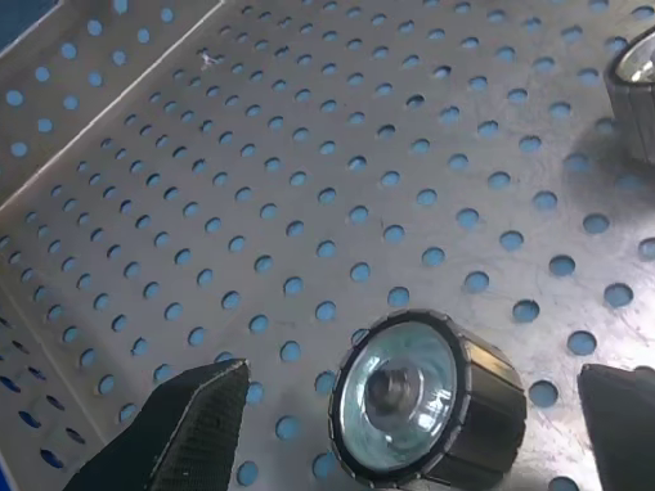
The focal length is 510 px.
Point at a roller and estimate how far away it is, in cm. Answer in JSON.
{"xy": [426, 405], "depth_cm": 9.3}
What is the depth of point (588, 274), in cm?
12.5
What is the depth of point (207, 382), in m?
0.09
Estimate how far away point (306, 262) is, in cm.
15.6
